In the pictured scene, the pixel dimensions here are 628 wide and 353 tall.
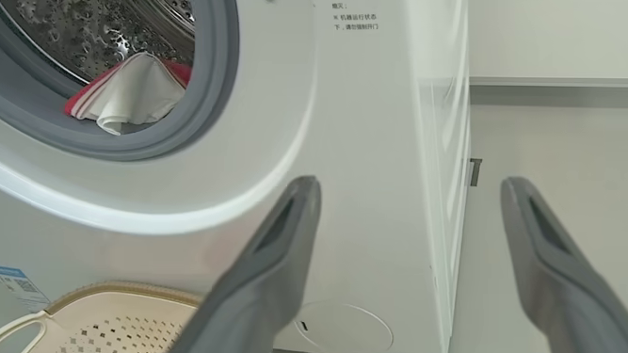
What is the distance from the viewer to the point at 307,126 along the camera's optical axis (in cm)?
36.0

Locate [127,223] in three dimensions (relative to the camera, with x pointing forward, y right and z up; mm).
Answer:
(511, -190, -49)

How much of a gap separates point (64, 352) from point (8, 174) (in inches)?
8.32

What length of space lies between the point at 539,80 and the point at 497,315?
21.67 inches

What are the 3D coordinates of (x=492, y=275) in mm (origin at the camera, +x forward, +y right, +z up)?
(636, 259, -144)

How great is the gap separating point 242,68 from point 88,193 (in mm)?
253

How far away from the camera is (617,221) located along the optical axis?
65.6cm

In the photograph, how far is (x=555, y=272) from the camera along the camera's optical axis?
0.081 m

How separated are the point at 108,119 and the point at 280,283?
416mm

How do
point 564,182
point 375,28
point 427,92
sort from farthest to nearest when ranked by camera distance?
point 564,182 > point 427,92 > point 375,28

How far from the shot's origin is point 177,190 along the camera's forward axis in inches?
18.73

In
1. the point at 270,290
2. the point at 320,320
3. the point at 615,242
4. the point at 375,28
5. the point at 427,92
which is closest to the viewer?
the point at 270,290

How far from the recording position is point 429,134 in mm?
367

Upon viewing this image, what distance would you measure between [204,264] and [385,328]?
0.206 metres

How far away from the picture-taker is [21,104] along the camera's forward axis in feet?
1.612

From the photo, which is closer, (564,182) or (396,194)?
(396,194)

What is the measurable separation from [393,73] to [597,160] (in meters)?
0.664

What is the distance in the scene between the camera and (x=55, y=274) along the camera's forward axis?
2.020ft

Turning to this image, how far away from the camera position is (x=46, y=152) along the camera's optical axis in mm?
506

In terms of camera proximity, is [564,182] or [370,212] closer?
[370,212]

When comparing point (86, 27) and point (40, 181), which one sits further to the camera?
point (86, 27)

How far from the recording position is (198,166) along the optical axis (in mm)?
449

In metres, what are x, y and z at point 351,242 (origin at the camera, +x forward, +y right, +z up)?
(0.426, 0.035, -0.061)
